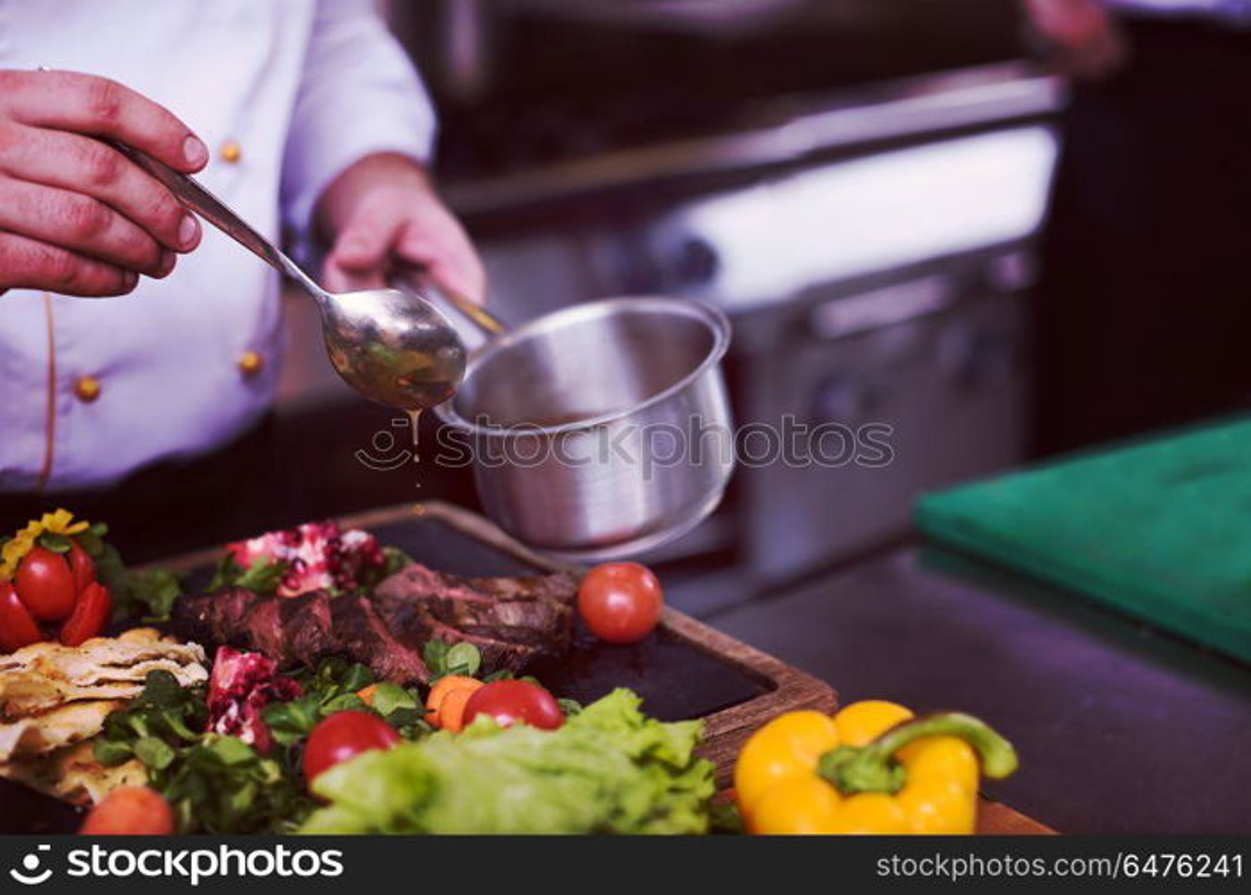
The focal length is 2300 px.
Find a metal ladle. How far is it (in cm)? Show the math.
Position in the image: (362, 319)
Edge pixels: (115, 144), (459, 383)
Apparent span = sqrt((459 - 115)^2 + (383 - 144)^2) = 419 px
True span ≈ 17.9 cm
Distance = focal length * true span / apparent span = 2300 * 17.9 / 419 = 98.3 cm
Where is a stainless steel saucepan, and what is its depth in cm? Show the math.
Position in the image: (602, 426)
Edge pixels: (476, 480), (720, 369)
Apparent span = sqrt((720 - 476)^2 + (480 - 369)^2) = 268 px
True span ≈ 12.4 cm
Distance = focal length * true span / apparent span = 2300 * 12.4 / 268 = 106.4 cm
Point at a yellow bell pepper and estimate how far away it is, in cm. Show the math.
Position in the image: (867, 772)
Edge pixels: (734, 779), (1013, 761)
Apparent span = sqrt((1013 - 734)^2 + (779 - 761)^2) = 280 px
True span ≈ 10.2 cm
Distance = focal length * true span / apparent span = 2300 * 10.2 / 280 = 83.8 cm
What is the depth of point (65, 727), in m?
0.942
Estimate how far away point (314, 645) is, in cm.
101.0
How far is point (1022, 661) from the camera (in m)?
1.093
